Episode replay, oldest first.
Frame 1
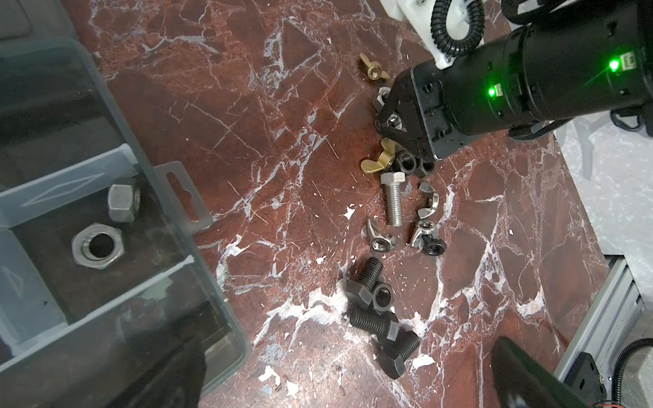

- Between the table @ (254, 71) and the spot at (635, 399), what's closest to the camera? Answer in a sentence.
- In the comparison between the table @ (254, 71) and the spot at (635, 399), the closer to the camera is the table @ (254, 71).
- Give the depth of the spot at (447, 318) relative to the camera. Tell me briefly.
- The camera depth at the spot at (447, 318) is 11.9 inches.
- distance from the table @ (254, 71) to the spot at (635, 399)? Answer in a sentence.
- The Euclidean distance from the table @ (254, 71) to the spot at (635, 399) measures 25.2 inches.
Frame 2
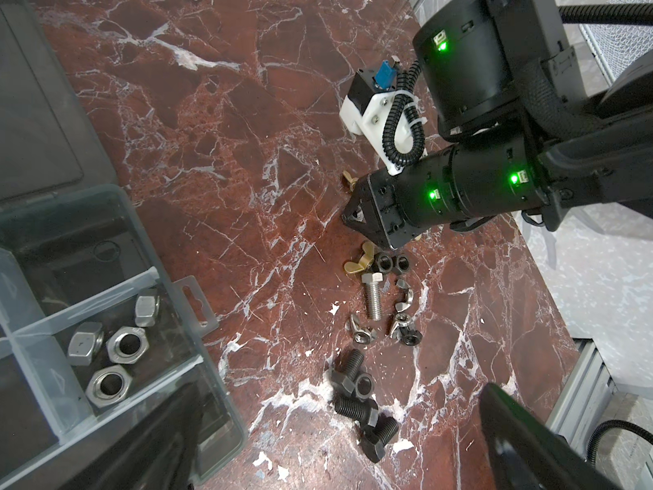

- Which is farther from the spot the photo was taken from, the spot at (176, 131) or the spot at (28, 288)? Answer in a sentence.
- From the camera's viewpoint, the farther of the spot at (176, 131) and the spot at (28, 288) is the spot at (176, 131).
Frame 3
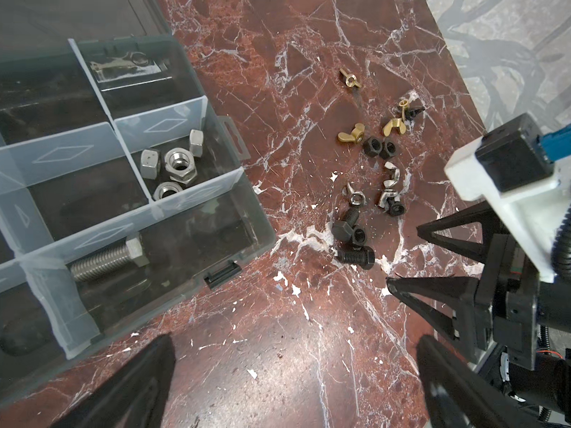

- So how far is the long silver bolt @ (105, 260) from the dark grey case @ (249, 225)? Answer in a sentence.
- The real-world distance between the long silver bolt @ (105, 260) and the dark grey case @ (249, 225) is approximately 4.8 inches.
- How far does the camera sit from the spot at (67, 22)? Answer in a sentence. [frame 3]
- Judging by eye, the spot at (67, 22) is 9.2 inches from the camera.
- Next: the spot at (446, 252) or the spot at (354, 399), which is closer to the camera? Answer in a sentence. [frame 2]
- Between the spot at (446, 252) and the spot at (354, 399), the lens is nearest to the spot at (354, 399).
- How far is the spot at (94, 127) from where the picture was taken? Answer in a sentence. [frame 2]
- The estimated depth of the spot at (94, 127) from the camera is 9.9 inches.
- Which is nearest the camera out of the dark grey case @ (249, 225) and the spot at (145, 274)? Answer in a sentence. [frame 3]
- Of the dark grey case @ (249, 225) and the spot at (145, 274), nearest the camera position is the spot at (145, 274).
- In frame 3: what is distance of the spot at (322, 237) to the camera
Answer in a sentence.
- The distance from the camera to the spot at (322, 237) is 11.3 inches.
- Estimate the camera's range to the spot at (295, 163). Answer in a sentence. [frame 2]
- The range from the camera to the spot at (295, 163) is 12.8 inches.
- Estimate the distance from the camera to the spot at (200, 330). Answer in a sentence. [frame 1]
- The distance from the camera to the spot at (200, 330) is 8.4 inches.
